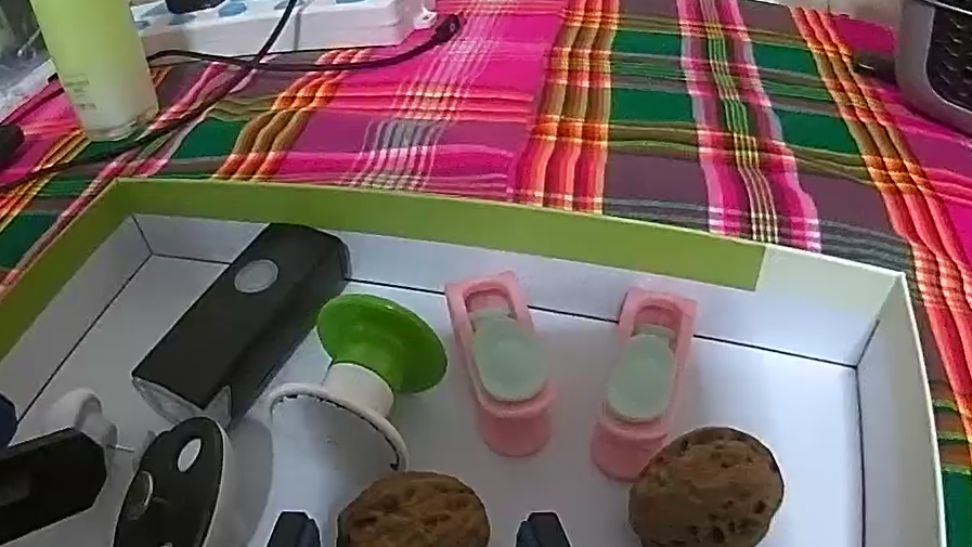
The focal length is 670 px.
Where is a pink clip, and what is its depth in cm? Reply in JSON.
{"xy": [515, 422], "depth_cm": 14.4}
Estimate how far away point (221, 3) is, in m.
0.38
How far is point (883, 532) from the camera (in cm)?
11.2
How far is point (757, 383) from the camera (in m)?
0.15
